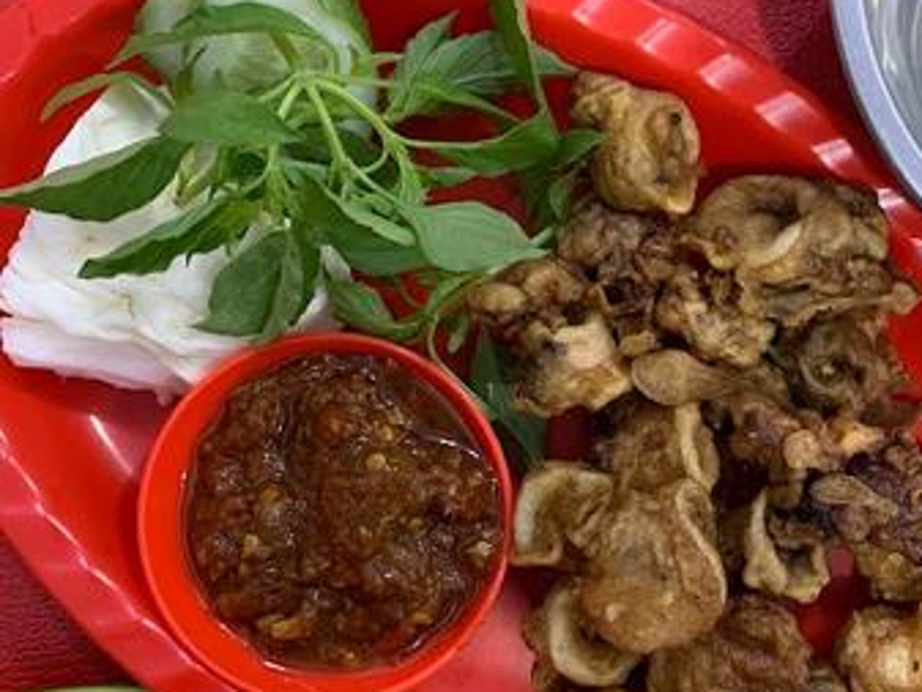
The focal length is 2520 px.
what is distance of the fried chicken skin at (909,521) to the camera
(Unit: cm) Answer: About 53.4 centimeters
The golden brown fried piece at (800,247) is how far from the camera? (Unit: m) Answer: About 0.525 meters
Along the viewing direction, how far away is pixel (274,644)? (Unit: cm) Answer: About 53.9 centimeters
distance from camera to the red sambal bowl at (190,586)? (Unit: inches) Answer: About 21.3 inches
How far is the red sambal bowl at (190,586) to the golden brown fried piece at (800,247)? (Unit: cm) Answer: About 14.8 centimeters
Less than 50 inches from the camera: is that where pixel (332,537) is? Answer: Yes
